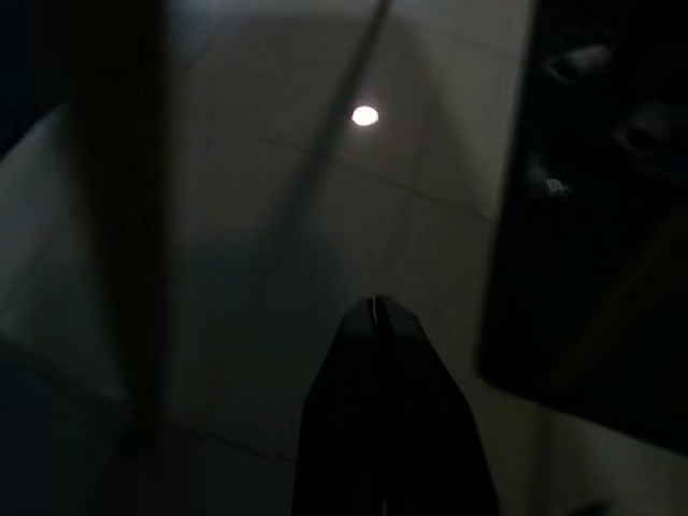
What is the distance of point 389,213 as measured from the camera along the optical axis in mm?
894

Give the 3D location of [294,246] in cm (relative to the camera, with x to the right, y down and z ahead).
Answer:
(-9.4, -2.6, 82.6)

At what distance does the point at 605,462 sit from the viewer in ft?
2.546

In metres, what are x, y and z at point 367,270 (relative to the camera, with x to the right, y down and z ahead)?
(0.046, 0.020, 0.832)

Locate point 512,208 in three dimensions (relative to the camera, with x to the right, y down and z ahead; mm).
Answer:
(376, -116, 955)

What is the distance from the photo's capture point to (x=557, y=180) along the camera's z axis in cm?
101.3

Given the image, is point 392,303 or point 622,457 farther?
point 622,457

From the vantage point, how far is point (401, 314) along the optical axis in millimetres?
88

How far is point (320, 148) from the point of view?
934mm

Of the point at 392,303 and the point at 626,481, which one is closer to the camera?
the point at 392,303

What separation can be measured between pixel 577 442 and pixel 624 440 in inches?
3.69

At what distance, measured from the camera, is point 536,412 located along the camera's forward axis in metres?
0.788

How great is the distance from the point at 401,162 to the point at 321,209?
0.737 feet

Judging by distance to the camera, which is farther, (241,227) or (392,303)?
(241,227)

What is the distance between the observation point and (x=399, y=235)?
0.876 m

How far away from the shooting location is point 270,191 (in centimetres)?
86.5

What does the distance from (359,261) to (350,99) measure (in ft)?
1.390

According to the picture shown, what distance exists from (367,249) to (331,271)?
8.7 centimetres

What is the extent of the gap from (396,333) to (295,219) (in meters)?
0.781

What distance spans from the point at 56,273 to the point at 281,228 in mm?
417

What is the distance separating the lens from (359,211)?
0.884m
